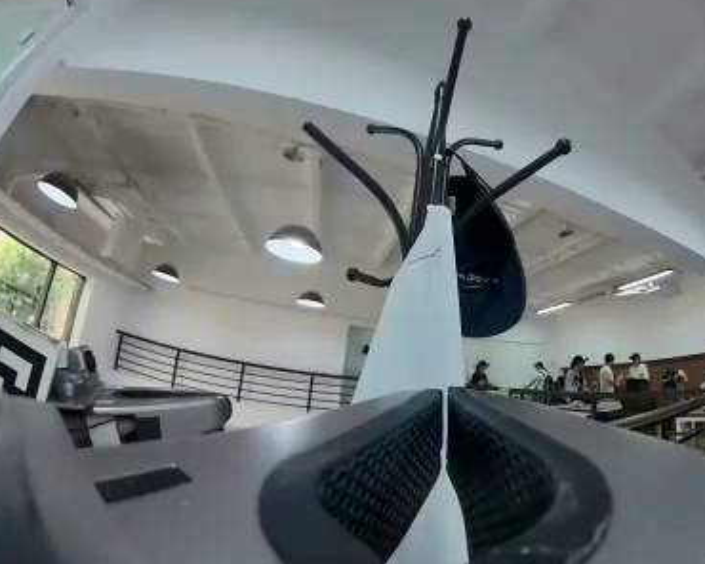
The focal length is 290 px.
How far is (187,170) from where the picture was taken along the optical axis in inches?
163.40

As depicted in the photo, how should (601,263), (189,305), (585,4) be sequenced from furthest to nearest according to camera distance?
(189,305)
(601,263)
(585,4)

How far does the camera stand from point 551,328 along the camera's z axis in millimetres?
5762

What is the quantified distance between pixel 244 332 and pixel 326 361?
1.80m

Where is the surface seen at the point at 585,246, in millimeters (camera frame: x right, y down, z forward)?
(3732, -506, 3625)

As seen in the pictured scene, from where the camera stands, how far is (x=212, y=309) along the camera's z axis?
6.27m

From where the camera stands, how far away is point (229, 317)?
6.28 meters

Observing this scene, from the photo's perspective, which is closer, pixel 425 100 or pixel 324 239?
pixel 425 100

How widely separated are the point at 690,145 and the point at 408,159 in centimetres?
354.1

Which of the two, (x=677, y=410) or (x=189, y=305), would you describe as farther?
(x=189, y=305)

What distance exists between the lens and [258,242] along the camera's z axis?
6085 millimetres

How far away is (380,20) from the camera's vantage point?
4.266ft

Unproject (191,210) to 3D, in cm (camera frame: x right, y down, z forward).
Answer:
(-300.3, -121.6, 522.8)

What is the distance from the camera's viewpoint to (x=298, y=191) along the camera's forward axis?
170.49 inches

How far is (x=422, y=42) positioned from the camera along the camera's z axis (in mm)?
1300

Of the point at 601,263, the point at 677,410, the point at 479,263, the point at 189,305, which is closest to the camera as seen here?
the point at 479,263

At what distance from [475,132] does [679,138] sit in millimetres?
3008

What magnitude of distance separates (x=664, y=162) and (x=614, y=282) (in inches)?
142.00

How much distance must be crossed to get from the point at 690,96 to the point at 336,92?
130.39 inches

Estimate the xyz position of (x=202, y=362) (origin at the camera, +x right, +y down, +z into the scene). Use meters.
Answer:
(-3.150, 1.682, 6.077)

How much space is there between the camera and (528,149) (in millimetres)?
1162

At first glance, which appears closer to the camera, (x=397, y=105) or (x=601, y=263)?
(x=397, y=105)

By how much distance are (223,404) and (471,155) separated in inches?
48.99
